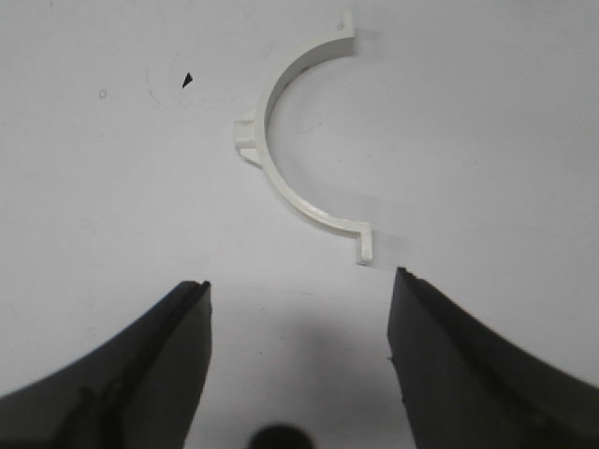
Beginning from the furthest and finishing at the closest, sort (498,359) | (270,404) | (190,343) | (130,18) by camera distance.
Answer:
(130,18) → (270,404) → (190,343) → (498,359)

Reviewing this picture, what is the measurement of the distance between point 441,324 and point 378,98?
8.11 inches

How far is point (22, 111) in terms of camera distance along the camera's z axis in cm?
27.3

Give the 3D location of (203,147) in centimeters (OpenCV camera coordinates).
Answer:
(-5.7, -3.3, 26.9)

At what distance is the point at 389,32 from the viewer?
290 millimetres

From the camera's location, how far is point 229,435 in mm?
233

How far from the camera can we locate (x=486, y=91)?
0.921 feet

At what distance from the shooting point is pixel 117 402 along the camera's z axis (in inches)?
2.72

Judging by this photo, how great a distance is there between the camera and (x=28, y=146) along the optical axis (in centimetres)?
26.8

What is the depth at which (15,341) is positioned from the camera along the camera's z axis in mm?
242

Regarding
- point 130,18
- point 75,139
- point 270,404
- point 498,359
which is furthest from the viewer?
point 130,18

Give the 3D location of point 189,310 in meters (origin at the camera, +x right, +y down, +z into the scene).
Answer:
(-0.024, 0.023, 0.100)

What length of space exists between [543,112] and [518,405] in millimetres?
255

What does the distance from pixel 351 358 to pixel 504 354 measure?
17.1 cm

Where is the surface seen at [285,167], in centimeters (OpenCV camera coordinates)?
(-0.8, -2.1, 26.7)

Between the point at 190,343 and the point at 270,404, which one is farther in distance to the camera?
the point at 270,404

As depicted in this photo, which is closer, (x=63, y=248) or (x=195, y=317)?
(x=195, y=317)

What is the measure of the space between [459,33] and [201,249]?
0.207 meters

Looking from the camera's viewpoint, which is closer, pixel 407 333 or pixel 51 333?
pixel 407 333

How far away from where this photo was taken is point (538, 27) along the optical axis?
0.293 metres

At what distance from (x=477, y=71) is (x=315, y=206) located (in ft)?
0.432

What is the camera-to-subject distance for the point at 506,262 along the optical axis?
255mm

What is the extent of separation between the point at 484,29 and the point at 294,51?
0.400ft
